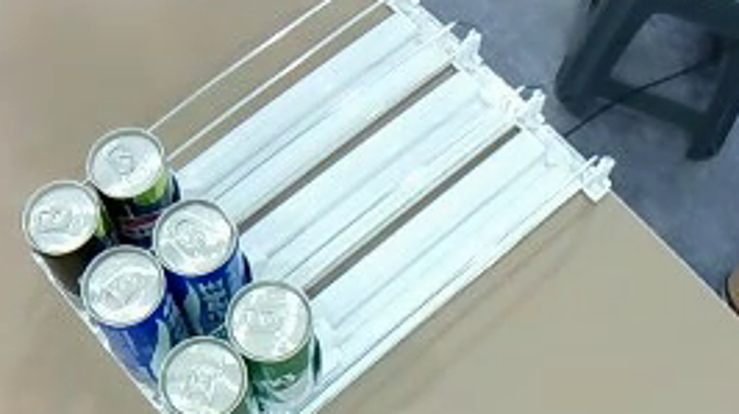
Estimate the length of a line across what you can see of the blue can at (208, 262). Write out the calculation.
Actual span ≈ 4.7 cm
Edges: (170, 280), (241, 248)
Span in pixels = sqrt((241 - 170)^2 + (280 - 248)^2) = 78 px
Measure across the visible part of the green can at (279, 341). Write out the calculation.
Actual span ≈ 4.7 cm
Edges: (237, 351), (316, 333)
Span in pixels = sqrt((316 - 237)^2 + (351 - 333)^2) = 81 px
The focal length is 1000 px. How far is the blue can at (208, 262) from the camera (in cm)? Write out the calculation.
Depth = focal length * actual span / span in pixels = 1000 * 4.7 / 78 = 60.3 cm
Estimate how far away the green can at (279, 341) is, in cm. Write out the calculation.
Depth = focal length * actual span / span in pixels = 1000 * 4.7 / 81 = 58.0 cm
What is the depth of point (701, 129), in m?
1.725
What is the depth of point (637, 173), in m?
1.790
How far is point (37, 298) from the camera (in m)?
0.727
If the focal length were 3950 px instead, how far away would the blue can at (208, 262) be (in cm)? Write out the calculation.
Depth = focal length * actual span / span in pixels = 3950 * 4.7 / 78 = 238.0 cm
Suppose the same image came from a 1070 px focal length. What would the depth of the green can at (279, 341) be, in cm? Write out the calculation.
Depth = focal length * actual span / span in pixels = 1070 * 4.7 / 81 = 62.1 cm
